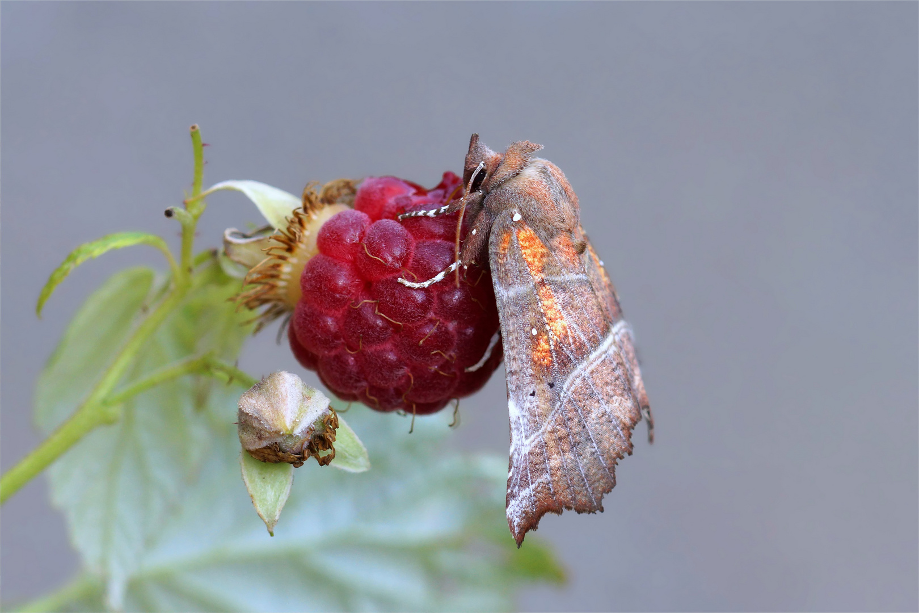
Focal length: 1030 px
Measured in 3D, the distance from the red raspberry at pixel (388, 313) to the small green leaflet at pixel (97, 252) is 0.8 in.
In this image, the depth of the small green leaflet at pixel (97, 252) is roughly 2.6 in.
The distance from the camera to the red raspberry at pixel (388, 313) is 2.5 in.
The depth at the surface at (576, 353) is 2.4 in.
